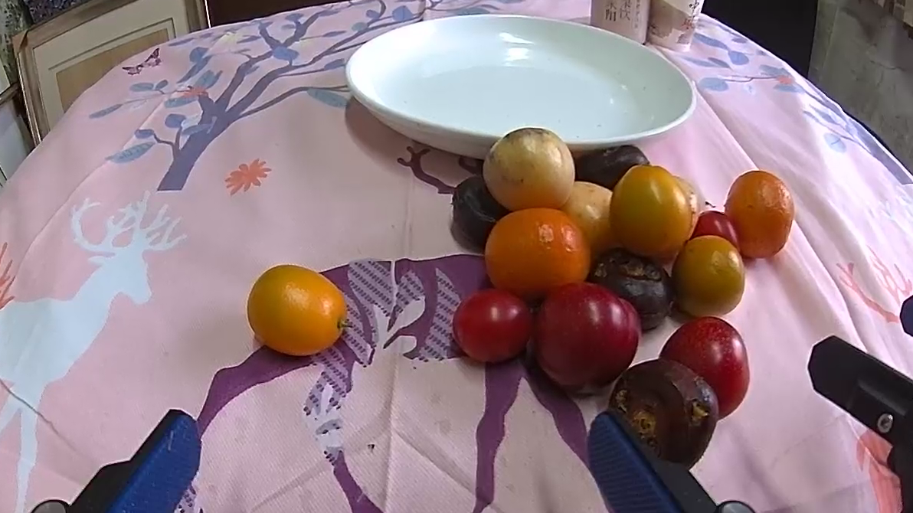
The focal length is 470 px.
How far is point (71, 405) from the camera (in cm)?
17.9
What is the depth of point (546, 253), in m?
0.173
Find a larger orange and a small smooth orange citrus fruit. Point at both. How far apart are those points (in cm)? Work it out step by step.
Larger orange: pixel (537, 251), depth ~ 17.4 cm
Small smooth orange citrus fruit: pixel (294, 309), depth ~ 17.8 cm
Gap in the image plane ~ 9.5 cm
Depth gap = 17.8 - 17.4 = 0.4 cm
Distance = sqrt(gap in the image plane**2 + depth gap**2) = sqrt(9.5**2 + 0.4**2) = 9.5 cm
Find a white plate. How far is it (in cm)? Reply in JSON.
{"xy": [452, 85], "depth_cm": 34.5}
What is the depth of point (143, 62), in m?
0.536
